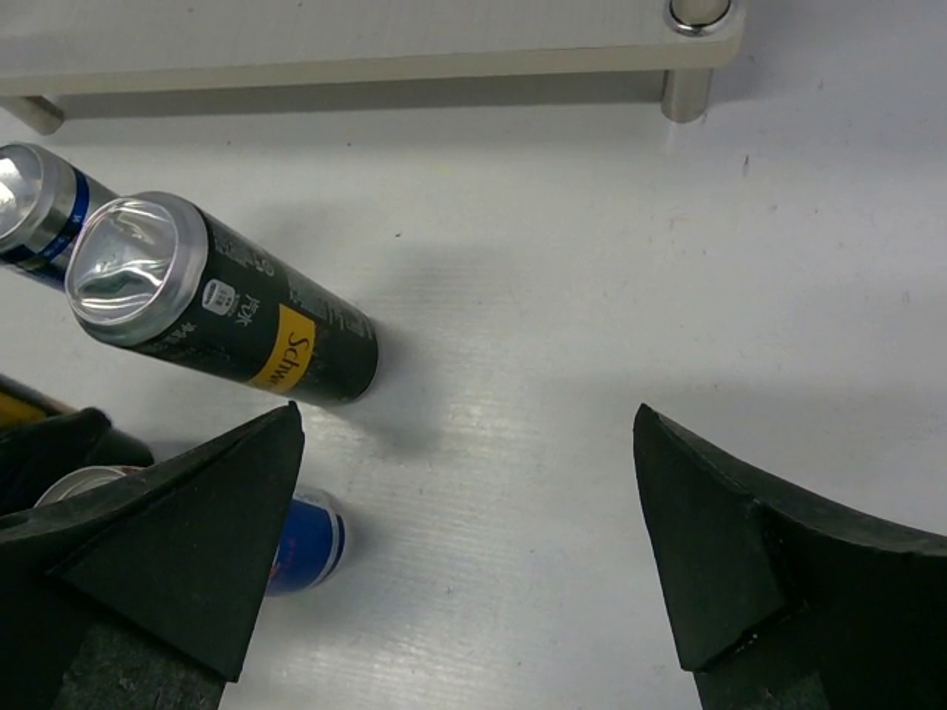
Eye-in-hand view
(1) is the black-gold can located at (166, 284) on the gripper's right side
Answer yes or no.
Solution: no
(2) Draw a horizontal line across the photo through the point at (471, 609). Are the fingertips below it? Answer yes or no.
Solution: No.
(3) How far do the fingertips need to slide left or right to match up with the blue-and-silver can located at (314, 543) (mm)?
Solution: 73 mm left.
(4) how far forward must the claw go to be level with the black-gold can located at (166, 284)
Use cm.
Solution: About 5.2 cm, forward only.
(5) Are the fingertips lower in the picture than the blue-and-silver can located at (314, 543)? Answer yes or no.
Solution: No.
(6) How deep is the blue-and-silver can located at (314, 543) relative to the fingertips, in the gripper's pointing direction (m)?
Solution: Still 0.021 m.
